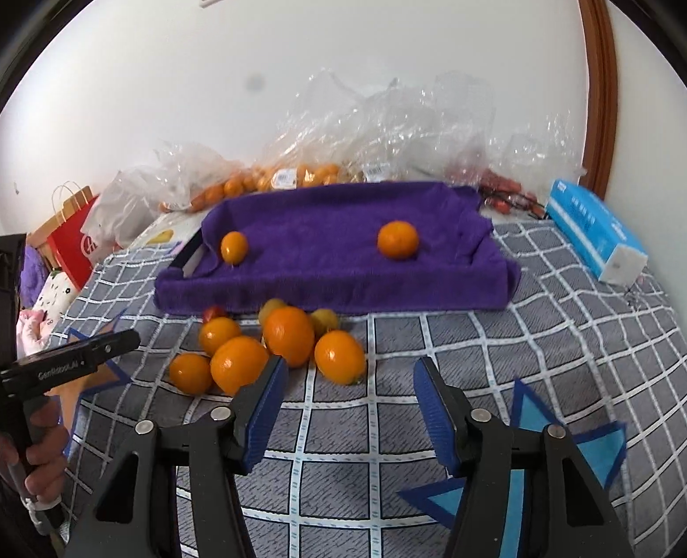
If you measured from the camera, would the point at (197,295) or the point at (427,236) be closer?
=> point at (197,295)
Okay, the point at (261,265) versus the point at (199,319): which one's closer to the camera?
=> point at (199,319)
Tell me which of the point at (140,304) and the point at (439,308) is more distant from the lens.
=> point at (140,304)
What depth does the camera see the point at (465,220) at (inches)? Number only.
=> 10.2
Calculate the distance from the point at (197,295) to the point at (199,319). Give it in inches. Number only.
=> 1.0
